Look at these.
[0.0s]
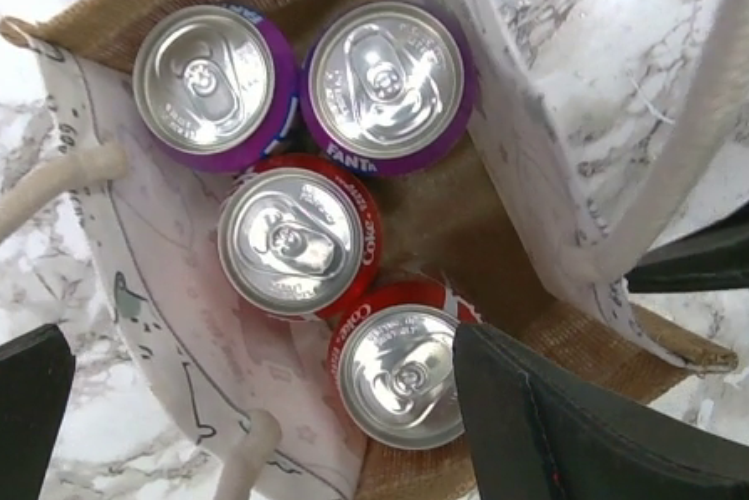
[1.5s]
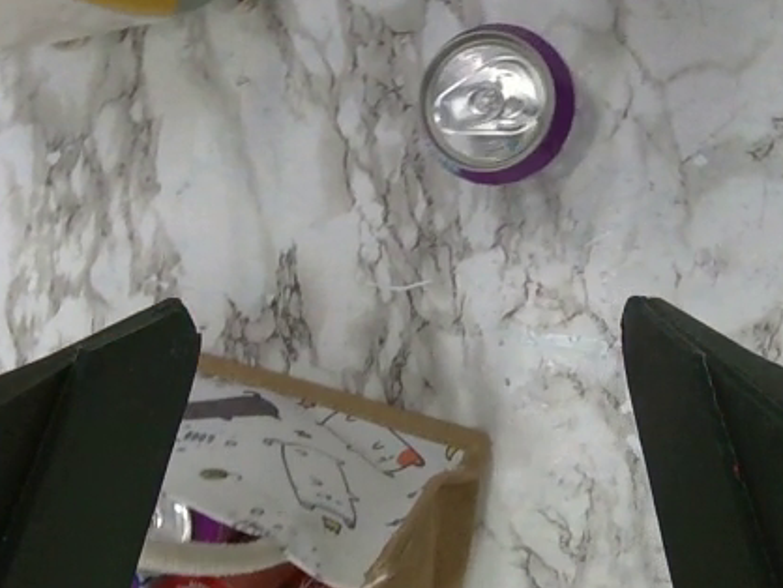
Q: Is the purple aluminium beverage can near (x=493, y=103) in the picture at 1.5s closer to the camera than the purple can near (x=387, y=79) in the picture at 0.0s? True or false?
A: false
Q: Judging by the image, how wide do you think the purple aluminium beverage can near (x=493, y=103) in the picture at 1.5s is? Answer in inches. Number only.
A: 2.3
